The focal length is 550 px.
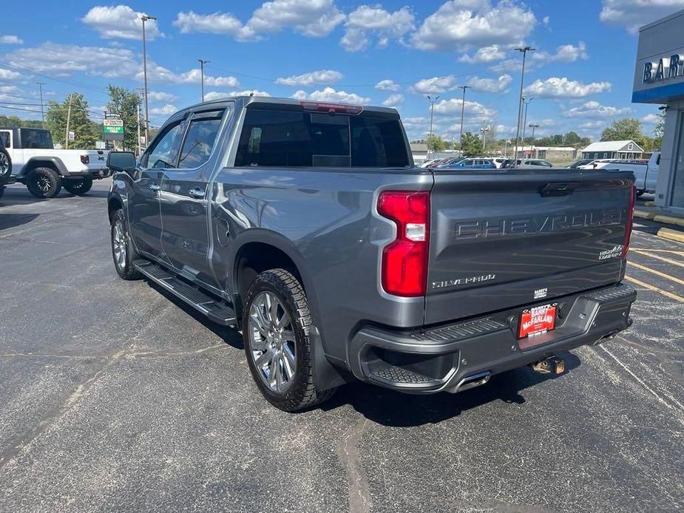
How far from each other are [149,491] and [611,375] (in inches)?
134

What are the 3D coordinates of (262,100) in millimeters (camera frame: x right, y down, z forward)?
(-617, -1214, 4270)

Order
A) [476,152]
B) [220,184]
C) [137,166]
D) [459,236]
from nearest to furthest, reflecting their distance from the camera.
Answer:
1. [459,236]
2. [220,184]
3. [137,166]
4. [476,152]

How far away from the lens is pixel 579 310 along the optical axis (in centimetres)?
335

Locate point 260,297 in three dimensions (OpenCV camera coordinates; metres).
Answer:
(-0.53, 0.27, 3.58)

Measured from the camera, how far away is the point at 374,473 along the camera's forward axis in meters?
2.89

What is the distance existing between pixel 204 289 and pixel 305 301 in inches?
68.4

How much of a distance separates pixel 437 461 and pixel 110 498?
1685mm

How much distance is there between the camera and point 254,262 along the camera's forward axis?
389 centimetres

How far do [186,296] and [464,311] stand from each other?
265cm

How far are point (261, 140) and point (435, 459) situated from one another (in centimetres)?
267

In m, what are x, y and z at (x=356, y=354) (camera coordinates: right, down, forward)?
(0.07, 0.50, 2.79)

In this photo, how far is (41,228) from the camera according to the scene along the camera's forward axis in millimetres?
11320

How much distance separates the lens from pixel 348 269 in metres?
2.77

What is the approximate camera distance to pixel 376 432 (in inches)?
130

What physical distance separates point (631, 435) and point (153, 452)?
2.82 meters

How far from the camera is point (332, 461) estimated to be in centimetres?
299

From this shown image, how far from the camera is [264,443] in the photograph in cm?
316

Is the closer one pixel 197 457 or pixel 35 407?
pixel 197 457

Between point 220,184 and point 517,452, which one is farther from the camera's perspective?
point 220,184

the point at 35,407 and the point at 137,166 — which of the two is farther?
the point at 137,166

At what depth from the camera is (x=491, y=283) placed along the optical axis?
285 centimetres

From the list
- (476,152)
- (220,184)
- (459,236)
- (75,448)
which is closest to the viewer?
(459,236)
